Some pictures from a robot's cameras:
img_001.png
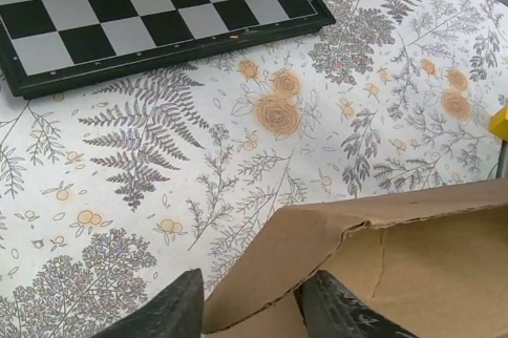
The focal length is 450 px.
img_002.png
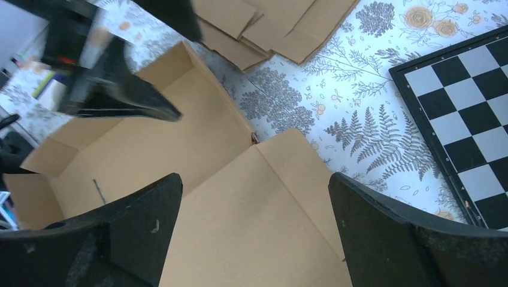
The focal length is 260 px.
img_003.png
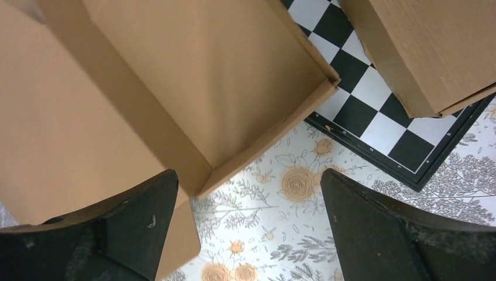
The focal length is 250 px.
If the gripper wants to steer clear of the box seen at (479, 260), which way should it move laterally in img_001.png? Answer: left
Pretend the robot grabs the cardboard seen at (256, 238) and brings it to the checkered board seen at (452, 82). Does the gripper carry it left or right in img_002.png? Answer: right
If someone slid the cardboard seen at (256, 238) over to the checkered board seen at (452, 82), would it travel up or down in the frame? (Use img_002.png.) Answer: up
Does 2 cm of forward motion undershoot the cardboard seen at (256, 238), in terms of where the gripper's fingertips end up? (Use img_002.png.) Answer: yep
